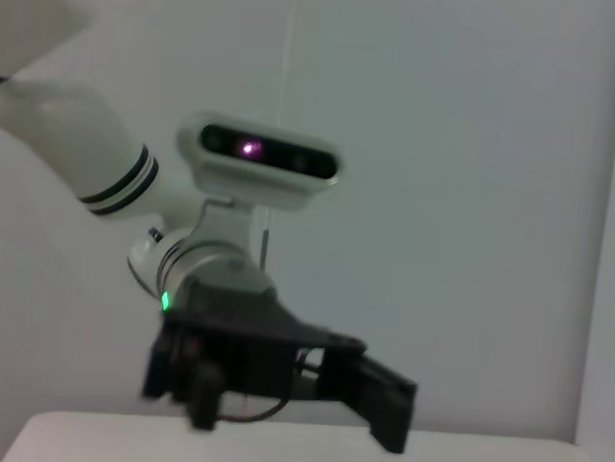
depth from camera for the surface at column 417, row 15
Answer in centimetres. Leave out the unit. 76.5
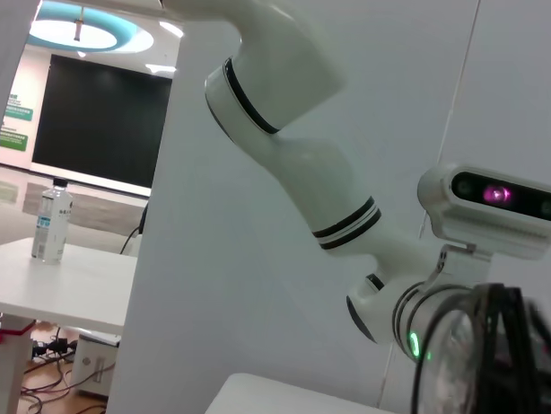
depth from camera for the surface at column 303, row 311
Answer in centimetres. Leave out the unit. 74.0
